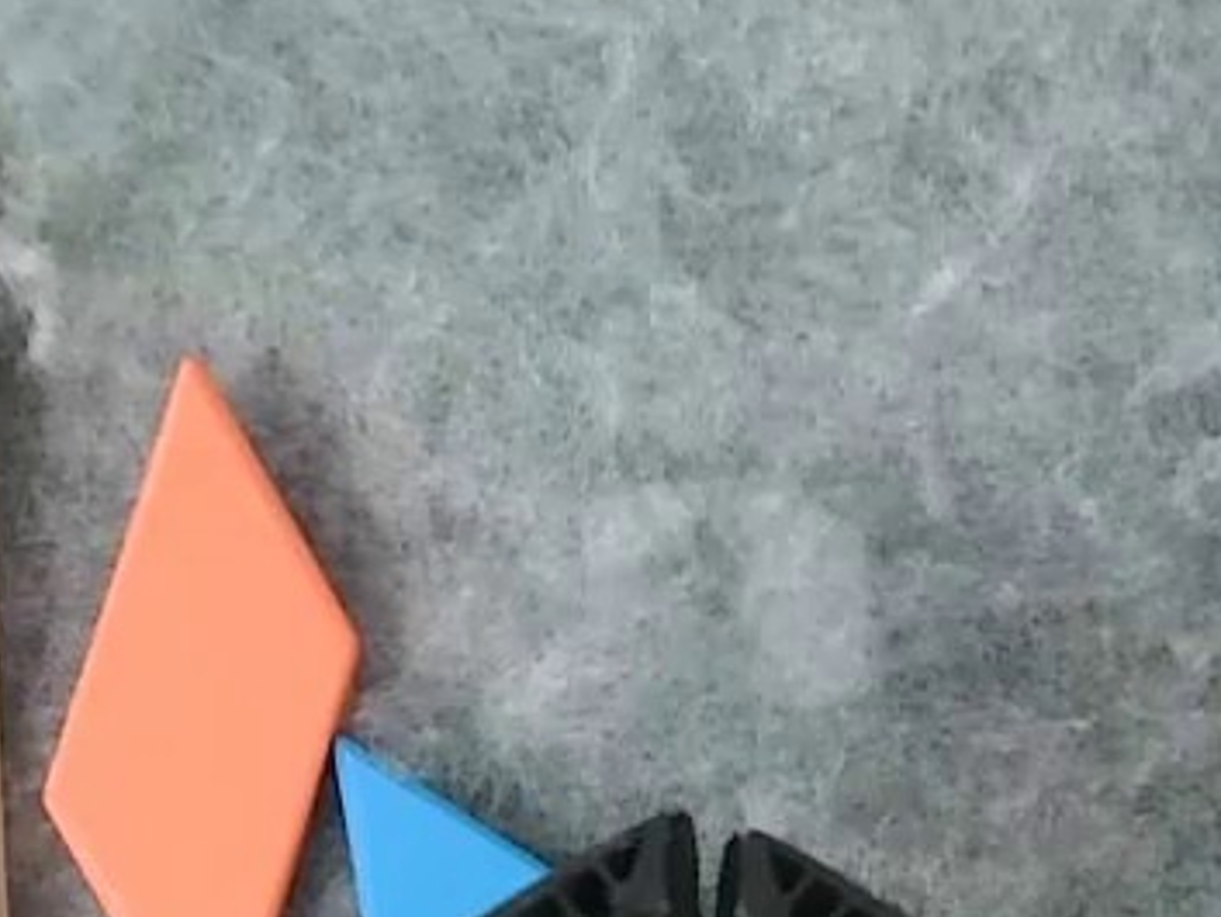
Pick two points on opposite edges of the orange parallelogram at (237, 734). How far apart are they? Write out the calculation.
Physical span: about 2.6 cm
Edge pixels: (77, 685), (325, 761)
Apparent span = sqrt((325 - 77)^2 + (761 - 685)^2) = 259 px
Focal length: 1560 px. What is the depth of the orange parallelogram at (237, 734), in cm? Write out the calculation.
Depth = focal length * physical span / apparent span = 1560 * 2.6 / 259 = 15.7 cm
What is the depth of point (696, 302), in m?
0.175
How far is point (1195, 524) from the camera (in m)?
0.177
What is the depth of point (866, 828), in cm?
17.3
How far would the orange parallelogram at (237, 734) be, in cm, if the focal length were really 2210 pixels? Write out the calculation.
Depth = focal length * physical span / apparent span = 2210 * 2.6 / 259 = 22.2 cm
